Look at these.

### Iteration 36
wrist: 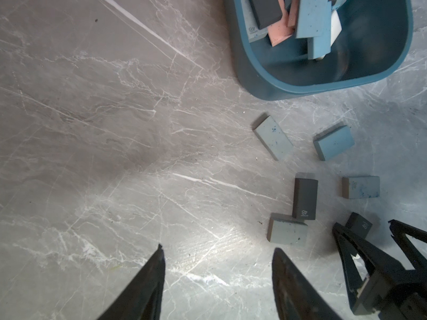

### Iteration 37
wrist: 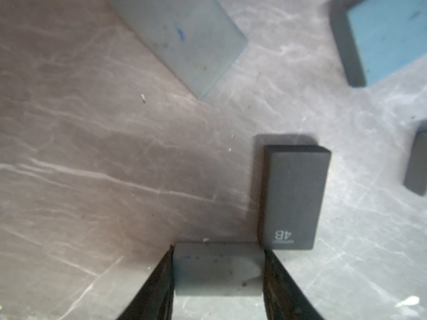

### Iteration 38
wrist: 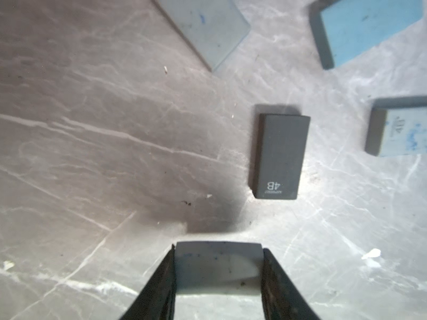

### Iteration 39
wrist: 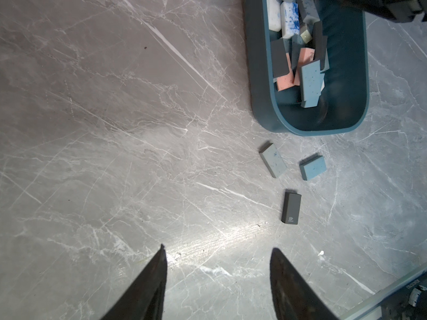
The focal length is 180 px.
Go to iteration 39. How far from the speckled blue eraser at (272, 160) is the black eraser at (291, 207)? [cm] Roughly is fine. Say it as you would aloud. Eight centimetres.
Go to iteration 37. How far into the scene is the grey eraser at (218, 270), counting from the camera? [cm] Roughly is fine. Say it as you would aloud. Nine centimetres.
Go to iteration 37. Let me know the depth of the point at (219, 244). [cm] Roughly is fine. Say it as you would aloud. Nine centimetres.
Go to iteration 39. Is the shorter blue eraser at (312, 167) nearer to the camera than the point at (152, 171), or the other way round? The point at (152, 171).
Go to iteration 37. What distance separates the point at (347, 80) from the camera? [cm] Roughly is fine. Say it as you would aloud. Seven centimetres.
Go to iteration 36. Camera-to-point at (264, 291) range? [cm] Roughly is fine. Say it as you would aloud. Twenty-one centimetres.
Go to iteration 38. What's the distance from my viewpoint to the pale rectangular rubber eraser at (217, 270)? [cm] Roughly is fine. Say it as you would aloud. Nine centimetres.
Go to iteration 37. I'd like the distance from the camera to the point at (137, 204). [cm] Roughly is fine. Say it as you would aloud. Nine centimetres.
